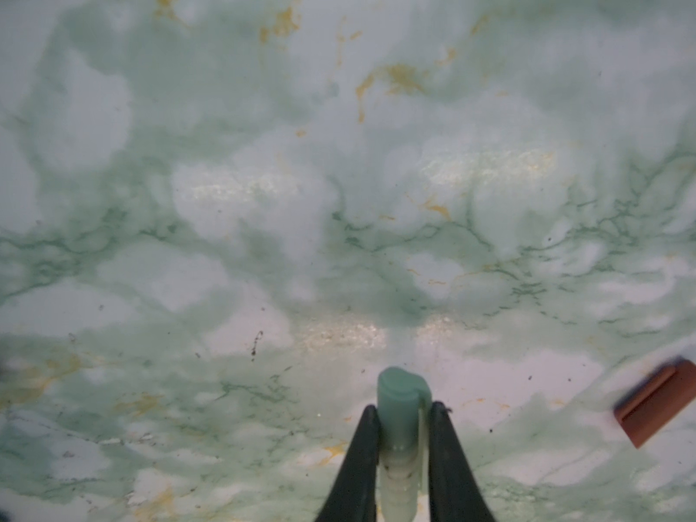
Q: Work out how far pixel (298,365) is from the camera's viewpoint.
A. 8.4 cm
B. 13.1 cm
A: B.
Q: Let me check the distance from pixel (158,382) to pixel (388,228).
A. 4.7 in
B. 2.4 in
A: A.
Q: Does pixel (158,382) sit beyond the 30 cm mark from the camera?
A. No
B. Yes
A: A.
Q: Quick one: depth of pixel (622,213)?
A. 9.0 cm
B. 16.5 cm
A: A.
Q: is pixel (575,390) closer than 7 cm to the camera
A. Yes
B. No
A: B.
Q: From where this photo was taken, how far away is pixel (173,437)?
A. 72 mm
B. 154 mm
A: B.
